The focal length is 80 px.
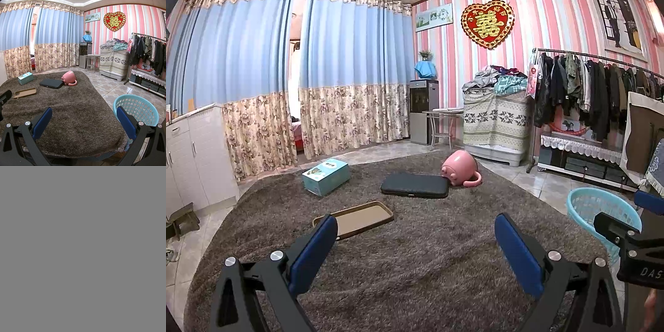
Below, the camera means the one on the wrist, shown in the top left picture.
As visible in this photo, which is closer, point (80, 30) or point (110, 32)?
point (110, 32)

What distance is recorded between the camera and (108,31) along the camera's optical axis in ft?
7.098

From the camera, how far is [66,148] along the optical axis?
0.486 ft

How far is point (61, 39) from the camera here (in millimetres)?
2446

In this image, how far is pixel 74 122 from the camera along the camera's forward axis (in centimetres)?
22.8

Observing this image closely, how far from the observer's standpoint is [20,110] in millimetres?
238

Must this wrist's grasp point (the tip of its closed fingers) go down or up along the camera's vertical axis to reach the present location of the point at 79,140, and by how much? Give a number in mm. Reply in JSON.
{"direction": "down", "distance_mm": 118}

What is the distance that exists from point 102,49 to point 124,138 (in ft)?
7.285

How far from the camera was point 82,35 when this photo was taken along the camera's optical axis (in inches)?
112.63

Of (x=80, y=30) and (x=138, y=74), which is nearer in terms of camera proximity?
(x=138, y=74)

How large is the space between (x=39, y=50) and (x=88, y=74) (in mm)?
1743

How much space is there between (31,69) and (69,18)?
234.6 centimetres

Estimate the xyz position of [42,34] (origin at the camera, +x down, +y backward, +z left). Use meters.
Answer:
(-1.547, -1.908, 1.299)

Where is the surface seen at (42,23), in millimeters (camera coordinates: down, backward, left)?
(-1898, -1714, 1313)

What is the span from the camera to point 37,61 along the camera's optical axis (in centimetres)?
217.2

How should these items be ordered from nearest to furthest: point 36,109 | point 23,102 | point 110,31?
1. point 36,109
2. point 23,102
3. point 110,31

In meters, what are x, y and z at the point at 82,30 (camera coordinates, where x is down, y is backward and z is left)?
(-2.234, -2.783, 0.027)

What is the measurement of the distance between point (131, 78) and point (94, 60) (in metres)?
1.479

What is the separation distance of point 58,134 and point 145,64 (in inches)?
93.58

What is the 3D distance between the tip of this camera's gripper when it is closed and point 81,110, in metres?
0.162

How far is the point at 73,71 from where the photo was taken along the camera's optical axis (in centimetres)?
66.6

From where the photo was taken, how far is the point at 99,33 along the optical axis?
240.9 centimetres

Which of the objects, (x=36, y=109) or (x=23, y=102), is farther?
(x=23, y=102)

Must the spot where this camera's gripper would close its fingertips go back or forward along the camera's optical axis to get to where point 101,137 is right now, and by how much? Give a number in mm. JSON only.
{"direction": "forward", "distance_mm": 51}

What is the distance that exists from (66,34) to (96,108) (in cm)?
294.0

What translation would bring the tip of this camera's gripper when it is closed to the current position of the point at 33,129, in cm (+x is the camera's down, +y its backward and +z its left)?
(0.7, 7.5, 5.1)

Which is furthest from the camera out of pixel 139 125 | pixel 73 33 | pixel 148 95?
pixel 73 33
